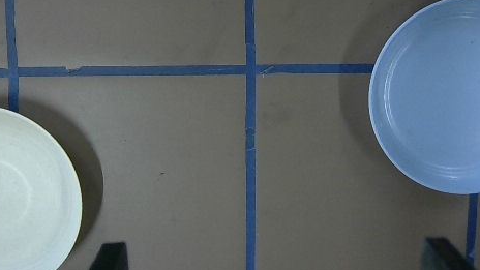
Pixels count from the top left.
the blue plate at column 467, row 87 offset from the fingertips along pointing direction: 34.2 cm.
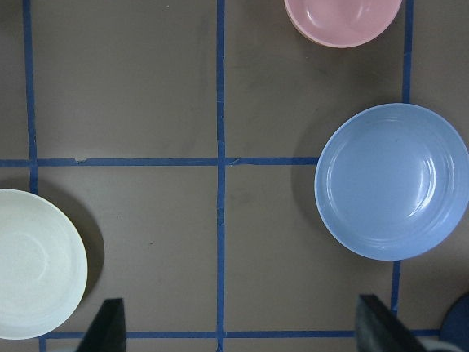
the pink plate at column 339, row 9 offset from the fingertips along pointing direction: 33.7 cm.
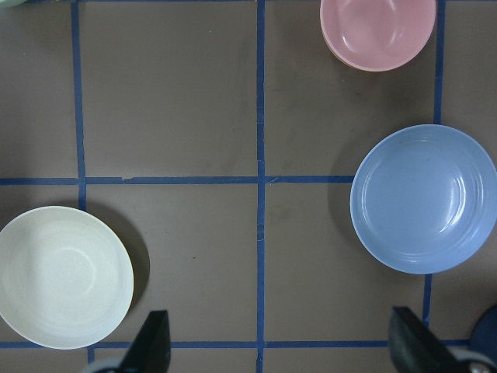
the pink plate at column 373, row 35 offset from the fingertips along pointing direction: 33.6 cm.
